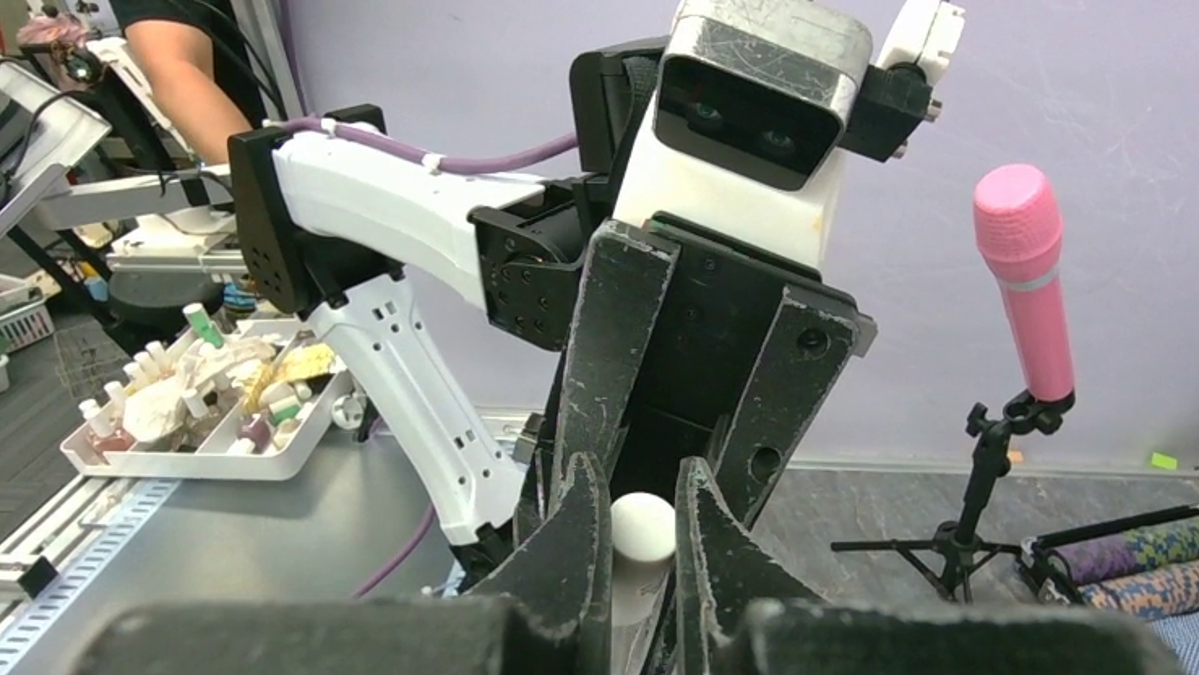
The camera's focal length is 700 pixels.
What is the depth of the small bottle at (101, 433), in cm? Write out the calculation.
Real size ~ 5.8 cm
Endpoints: (81, 412), (117, 450)
Size in the image = sqrt((117 - 81)**2 + (450 - 412)**2) = 52 px
Distance from the camera = focal length * real size / size in the image = 700 * 5.8 / 52 = 78.1 cm
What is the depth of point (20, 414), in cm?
214.3
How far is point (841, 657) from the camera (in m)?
0.034
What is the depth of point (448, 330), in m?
0.799
